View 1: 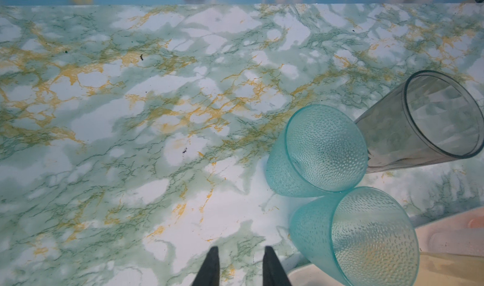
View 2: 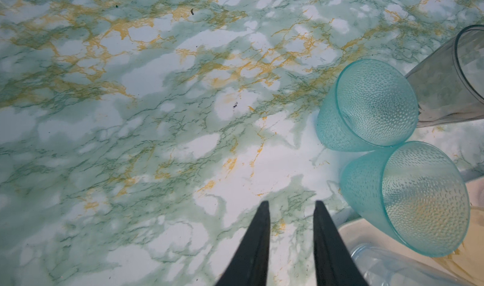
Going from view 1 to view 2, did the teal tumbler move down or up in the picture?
up
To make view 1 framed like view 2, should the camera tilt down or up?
down
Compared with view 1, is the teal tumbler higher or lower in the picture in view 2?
higher
